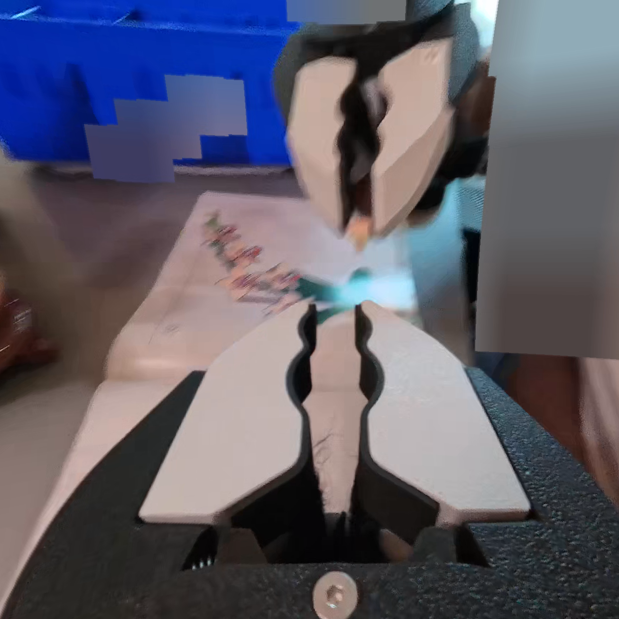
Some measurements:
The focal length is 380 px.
> Does the point at (x=500, y=533) lie farther from the camera than the point at (x=339, y=285)?
no
> How far does the camera sit from the blue bin at pixel (x=102, y=74) (centimeters)?
30.6 cm
> am i right that the point at (x=491, y=415) is further from camera than the open instruction booklet at pixel (x=225, y=271)
no
> Which one is more in the foreground, the point at (x=149, y=512) or the point at (x=333, y=474)?
the point at (x=149, y=512)
> Is distance camera to the point at (x=11, y=130) smaller than 58 cm?
yes
